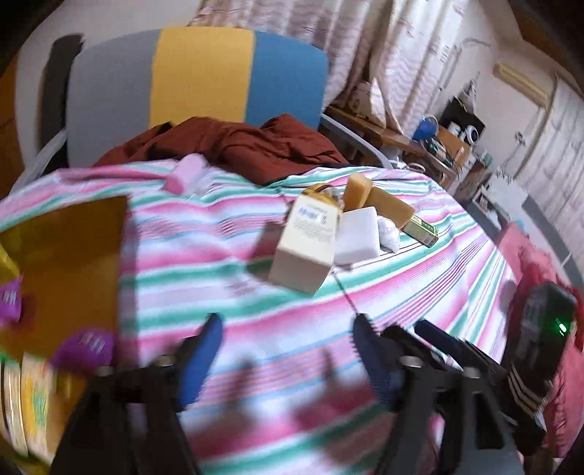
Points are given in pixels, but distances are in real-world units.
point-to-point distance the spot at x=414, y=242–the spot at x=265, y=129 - 0.546 m
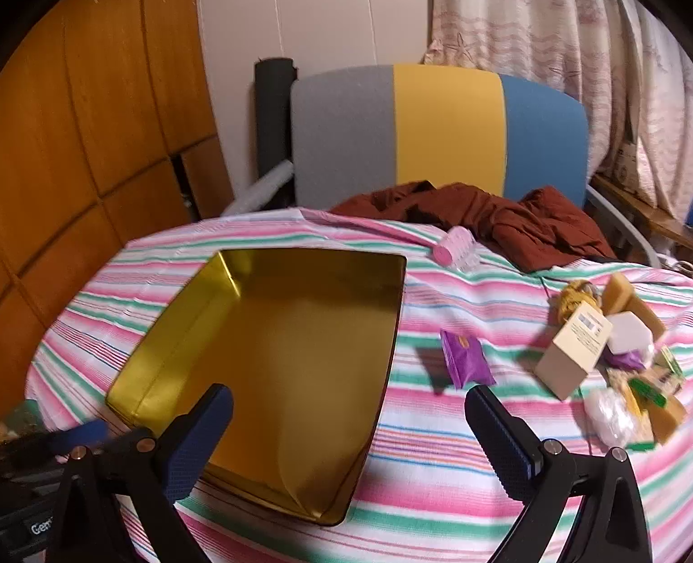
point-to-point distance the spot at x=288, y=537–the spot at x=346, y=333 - 0.213 m
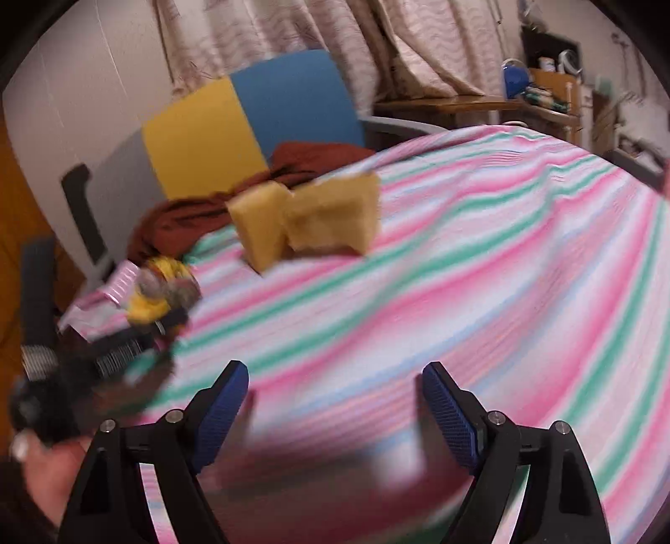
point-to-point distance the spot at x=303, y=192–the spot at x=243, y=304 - 0.108 m
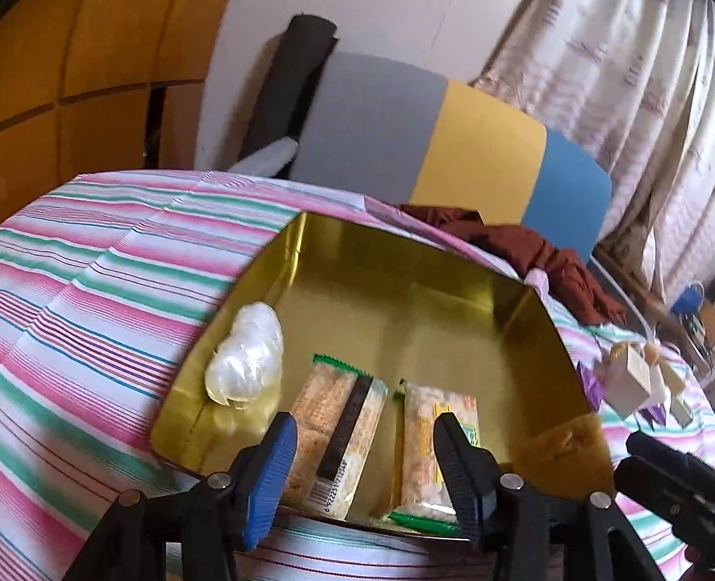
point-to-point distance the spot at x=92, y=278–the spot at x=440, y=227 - 0.576 m
